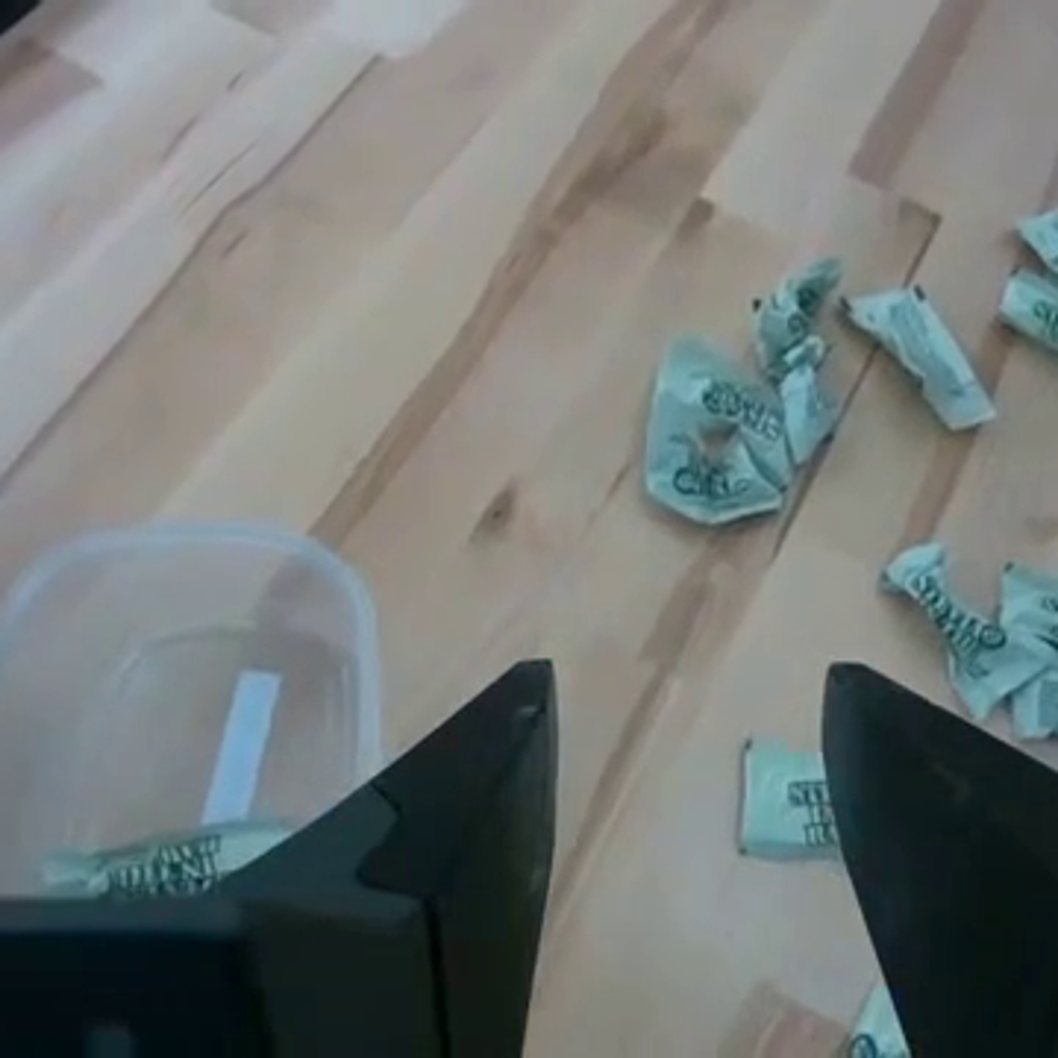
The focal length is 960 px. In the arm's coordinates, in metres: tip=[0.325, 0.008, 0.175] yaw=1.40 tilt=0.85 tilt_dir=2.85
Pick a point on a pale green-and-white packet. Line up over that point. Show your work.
Pale green-and-white packet: at (889, 312)
Spot straight below the gripper: (561, 899)
Offset right in the image ≈ 0.113 m
Offset up in the image ≈ 0.198 m
Image right, in the arm's axes = (cos(yaw), sin(yaw)) = (cos(1.40), sin(1.40)) = (0.170, 0.985)
Image up, in the arm's axes = (-sin(yaw), cos(yaw)) = (-0.985, 0.170)
Move = offset right · image right + offset up · image up = 0.113 · (0.170, 0.985) + 0.198 · (-0.985, 0.170) = (-0.176, 0.145) m
New position = tip + move = (0.325, 0.008) + (-0.176, 0.145) = (0.149, 0.153) m
Length of the move = √((-0.176)² + 0.145²) = 0.228 m
Lined up to begin with (within 0.02 m)? 0.228 ≥ 0.02, so no
